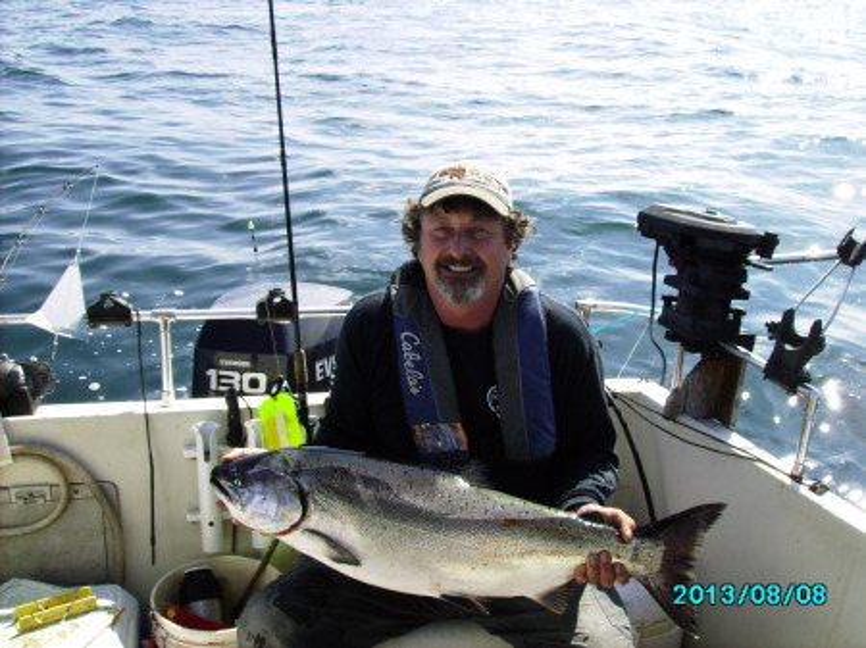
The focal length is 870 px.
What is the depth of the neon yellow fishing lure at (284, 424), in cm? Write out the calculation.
Edges: (279, 392), (289, 447)
Real span ~ 25.5 cm
Span in pixels = sqrt((289 - 279)**2 + (447 - 392)**2) = 56 px
Distance = focal length * real span / span in pixels = 870 * 25.5 / 56 = 396.2 cm
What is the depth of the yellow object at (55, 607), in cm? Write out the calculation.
Edges: (15, 622), (95, 596)
Real span ~ 35.7 cm
Span in pixels = sqrt((95 - 15)**2 + (622 - 596)**2) = 84 px
Distance = focal length * real span / span in pixels = 870 * 35.7 / 84 = 369.8 cm
